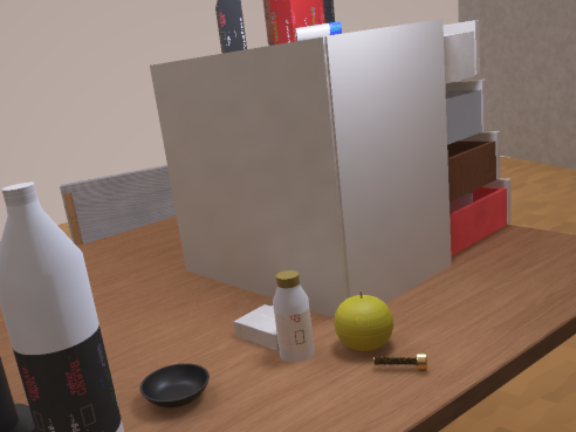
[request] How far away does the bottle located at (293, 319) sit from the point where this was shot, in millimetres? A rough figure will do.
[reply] Approximately 761 millimetres.
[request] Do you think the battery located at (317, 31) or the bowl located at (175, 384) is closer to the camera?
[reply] The bowl.
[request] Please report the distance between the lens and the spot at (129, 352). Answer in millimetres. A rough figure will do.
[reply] Approximately 850 millimetres.
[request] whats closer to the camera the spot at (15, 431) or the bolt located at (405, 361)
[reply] The spot at (15, 431).
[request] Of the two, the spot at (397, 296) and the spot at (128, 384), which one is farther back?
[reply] The spot at (397, 296).
